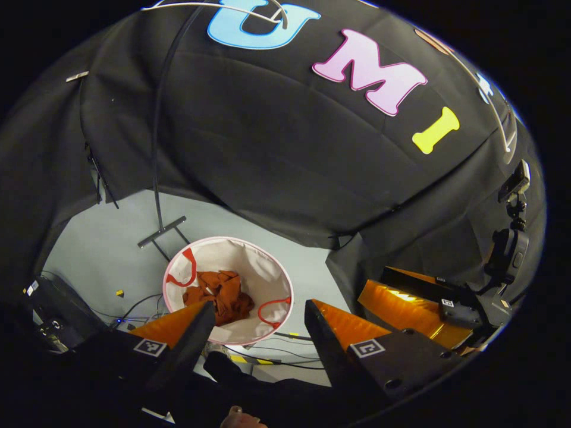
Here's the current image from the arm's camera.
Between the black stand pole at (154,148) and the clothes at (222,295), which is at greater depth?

The clothes.

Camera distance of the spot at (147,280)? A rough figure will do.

Depth: 29 inches.

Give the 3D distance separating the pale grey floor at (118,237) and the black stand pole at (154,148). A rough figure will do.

Estimated: 30 inches.

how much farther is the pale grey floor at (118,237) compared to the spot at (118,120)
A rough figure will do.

The pale grey floor at (118,237) sits 11 inches further back.

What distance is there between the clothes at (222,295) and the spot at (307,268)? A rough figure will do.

They're about 24 inches apart.

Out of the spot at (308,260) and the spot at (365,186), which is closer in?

Pretty sure it's the spot at (365,186).

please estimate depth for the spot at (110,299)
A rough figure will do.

Approximately 22 inches.

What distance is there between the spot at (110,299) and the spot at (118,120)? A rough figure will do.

I'd say 39 inches.

